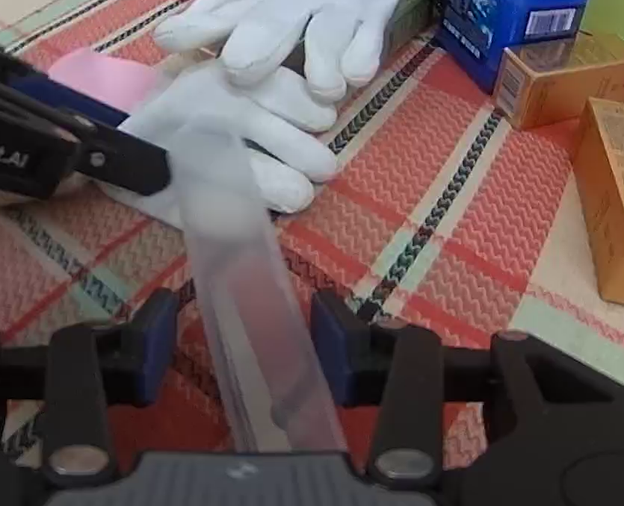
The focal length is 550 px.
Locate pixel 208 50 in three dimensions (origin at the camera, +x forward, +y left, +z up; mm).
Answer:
(226, 44, 87)

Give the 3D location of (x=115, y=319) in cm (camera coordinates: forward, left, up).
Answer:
(16.9, 6.2, -2.2)

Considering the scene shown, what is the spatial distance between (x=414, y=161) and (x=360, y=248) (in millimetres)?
51

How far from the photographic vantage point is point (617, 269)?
169mm

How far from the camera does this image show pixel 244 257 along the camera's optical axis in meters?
0.14

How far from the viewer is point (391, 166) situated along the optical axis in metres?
0.22

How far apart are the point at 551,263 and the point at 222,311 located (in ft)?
0.40

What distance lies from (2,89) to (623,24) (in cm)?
32.1

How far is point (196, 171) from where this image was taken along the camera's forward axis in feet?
0.58

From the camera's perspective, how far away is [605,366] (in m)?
0.16

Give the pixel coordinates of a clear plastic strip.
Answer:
(255,303)

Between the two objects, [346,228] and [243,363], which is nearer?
[243,363]

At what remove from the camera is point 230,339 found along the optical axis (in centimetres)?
12.8

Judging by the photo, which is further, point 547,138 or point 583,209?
point 547,138

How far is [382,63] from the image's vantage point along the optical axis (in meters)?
0.27

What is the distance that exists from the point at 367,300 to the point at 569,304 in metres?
0.07

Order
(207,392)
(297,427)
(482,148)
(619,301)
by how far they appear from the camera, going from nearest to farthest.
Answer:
(297,427) → (207,392) → (619,301) → (482,148)

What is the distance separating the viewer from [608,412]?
0.07m
